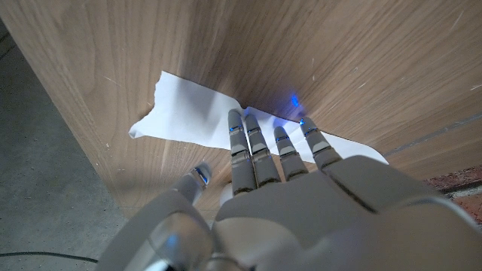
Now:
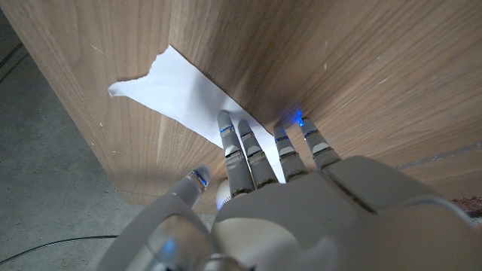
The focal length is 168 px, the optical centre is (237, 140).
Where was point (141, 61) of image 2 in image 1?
[151, 87]
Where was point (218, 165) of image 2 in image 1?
[221, 171]
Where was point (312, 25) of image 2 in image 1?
[298, 49]
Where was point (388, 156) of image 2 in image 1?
[369, 146]
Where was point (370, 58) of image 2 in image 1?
[345, 70]
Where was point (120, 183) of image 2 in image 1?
[121, 199]
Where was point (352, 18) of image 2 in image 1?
[328, 42]
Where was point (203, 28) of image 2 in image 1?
[208, 57]
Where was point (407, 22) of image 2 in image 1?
[370, 42]
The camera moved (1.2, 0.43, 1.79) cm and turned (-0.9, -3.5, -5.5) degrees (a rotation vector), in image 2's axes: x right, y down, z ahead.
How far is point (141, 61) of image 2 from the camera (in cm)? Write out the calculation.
In image 1: (151, 87)
Lens distortion: small, but non-square pixels can throw off triangulation
Depth ≈ 11.8 cm
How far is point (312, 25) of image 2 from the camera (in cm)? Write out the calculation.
In image 1: (298, 49)
Lens distortion: small, but non-square pixels can throw off triangulation
Depth ≈ 9.3 cm
